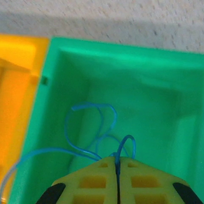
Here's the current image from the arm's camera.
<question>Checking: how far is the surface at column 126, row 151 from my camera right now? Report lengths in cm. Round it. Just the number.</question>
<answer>17</answer>
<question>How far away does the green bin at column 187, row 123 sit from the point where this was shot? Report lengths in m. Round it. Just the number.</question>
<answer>0.12</answer>
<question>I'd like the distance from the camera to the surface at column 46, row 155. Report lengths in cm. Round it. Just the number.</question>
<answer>13</answer>
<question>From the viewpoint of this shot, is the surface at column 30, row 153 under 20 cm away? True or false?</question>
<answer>True.</answer>
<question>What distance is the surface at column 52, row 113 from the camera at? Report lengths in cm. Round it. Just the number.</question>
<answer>13</answer>
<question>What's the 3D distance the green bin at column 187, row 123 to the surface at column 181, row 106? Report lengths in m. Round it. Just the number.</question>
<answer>0.03</answer>
